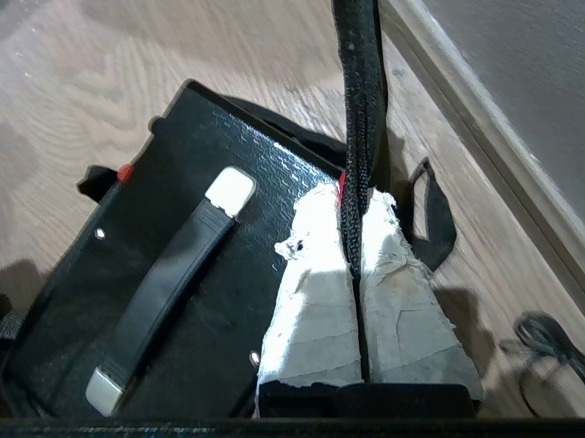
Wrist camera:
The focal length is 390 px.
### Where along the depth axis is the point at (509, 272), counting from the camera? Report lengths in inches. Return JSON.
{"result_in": 14.4}

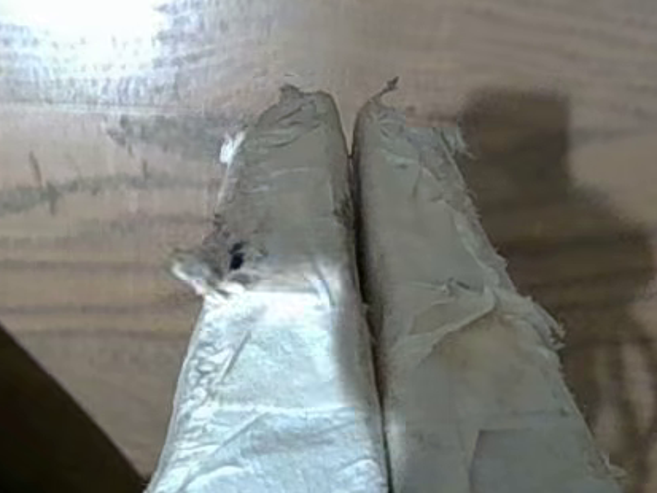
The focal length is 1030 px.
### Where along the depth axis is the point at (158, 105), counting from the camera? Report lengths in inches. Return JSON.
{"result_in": 21.4}

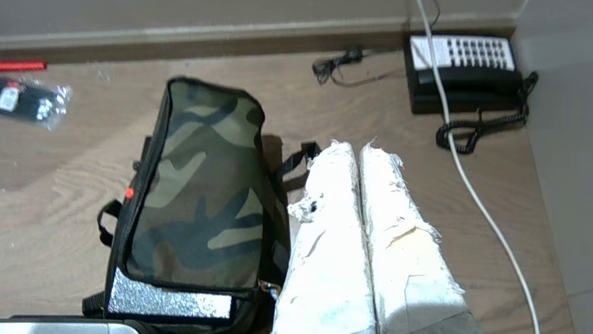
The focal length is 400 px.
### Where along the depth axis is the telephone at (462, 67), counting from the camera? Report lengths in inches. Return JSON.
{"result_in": 28.8}

